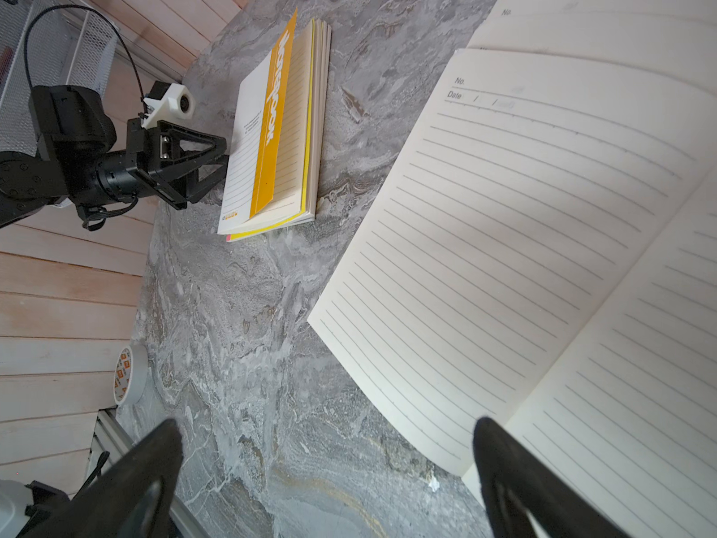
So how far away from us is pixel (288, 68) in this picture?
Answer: Somewhere near 33.6 cm.
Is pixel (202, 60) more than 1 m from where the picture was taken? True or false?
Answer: False.
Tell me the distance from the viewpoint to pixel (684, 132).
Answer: Approximately 15.9 cm.
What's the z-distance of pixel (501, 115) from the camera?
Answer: Maybe 20.9 cm.
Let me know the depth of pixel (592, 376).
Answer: I'd say 16.2 cm.
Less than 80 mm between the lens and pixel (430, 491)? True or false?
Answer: False.
